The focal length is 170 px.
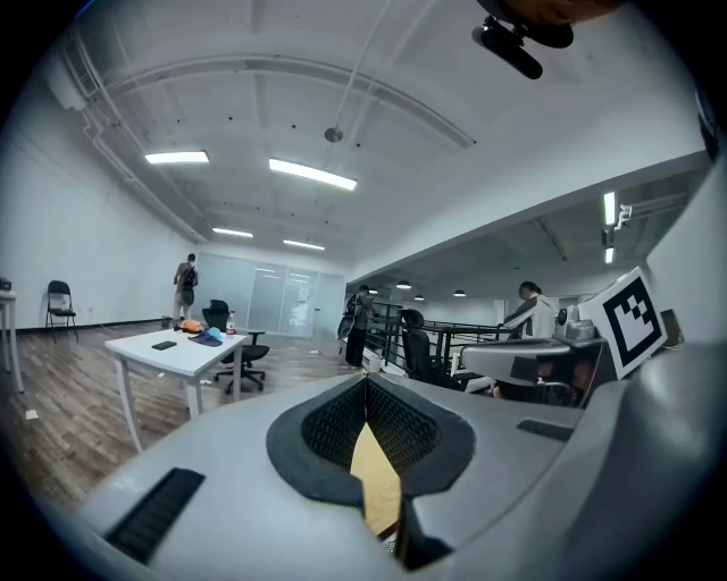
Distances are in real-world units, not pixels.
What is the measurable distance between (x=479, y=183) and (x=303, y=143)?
9.161 feet

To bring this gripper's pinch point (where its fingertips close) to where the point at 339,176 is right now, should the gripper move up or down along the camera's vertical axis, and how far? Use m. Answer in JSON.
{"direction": "up", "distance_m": 1.609}

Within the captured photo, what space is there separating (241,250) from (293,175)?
361.2cm

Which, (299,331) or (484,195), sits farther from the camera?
(299,331)

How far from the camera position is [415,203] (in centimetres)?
296.6

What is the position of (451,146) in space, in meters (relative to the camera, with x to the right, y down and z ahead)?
(1.347, -2.245, 2.056)

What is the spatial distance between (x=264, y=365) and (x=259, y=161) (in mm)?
3899

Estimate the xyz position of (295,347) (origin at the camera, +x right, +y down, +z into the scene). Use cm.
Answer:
(-181.8, 152.2, 418.3)

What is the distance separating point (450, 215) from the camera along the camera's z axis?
213.3 centimetres

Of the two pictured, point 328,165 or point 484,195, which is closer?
point 484,195

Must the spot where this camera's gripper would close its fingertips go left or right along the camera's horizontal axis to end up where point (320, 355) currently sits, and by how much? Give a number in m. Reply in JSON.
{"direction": "left", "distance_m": 1.060}

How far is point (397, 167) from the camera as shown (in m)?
2.741

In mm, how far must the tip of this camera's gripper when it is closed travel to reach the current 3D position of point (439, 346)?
2334

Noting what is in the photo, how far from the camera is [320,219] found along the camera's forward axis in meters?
5.020

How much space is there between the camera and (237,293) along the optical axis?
16.324 feet

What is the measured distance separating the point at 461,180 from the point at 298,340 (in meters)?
5.601

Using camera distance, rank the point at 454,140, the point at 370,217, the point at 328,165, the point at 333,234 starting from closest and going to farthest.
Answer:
the point at 454,140 → the point at 328,165 → the point at 370,217 → the point at 333,234

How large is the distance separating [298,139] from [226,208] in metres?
3.831

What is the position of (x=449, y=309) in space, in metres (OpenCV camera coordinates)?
(3.950, 0.918, 7.595)

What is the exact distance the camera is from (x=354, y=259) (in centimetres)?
612.2

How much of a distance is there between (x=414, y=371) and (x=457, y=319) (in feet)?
23.805

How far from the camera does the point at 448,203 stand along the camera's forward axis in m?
2.179

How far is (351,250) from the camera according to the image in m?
6.768

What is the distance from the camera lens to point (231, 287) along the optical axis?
490.4 cm

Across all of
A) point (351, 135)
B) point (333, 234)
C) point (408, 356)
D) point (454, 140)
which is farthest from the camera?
point (333, 234)

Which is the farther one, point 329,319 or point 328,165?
point 329,319

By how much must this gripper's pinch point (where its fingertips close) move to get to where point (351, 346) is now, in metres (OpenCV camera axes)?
(-0.296, 1.132, 3.345)
